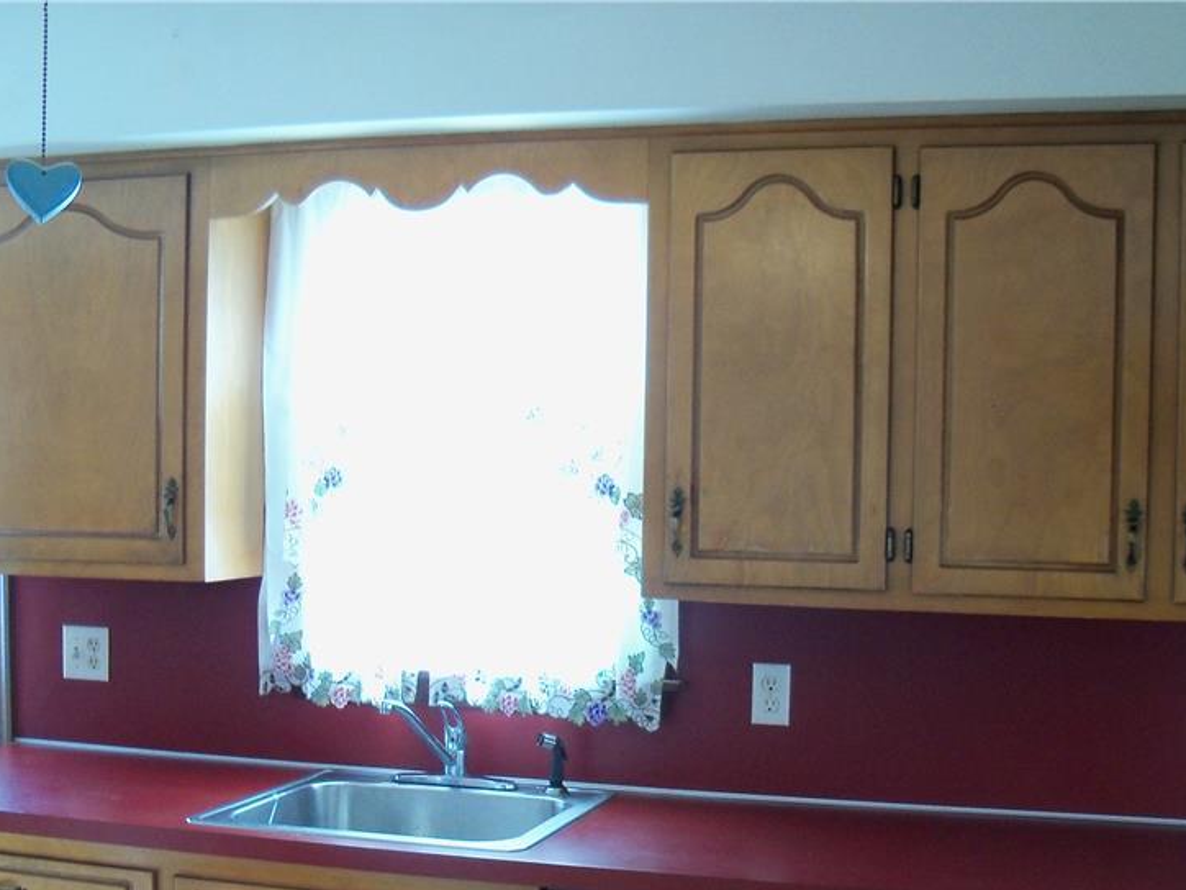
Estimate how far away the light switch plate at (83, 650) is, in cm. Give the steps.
Endpoints: (86, 625), (86, 682)
Physical span ≈ 11.9 cm
Apparent span = 682 - 625 = 57 px
Focal length ≈ 1700 px
Depth = focal length × physical span / apparent span = 1700 × 11.9 / 57 = 354.9 cm
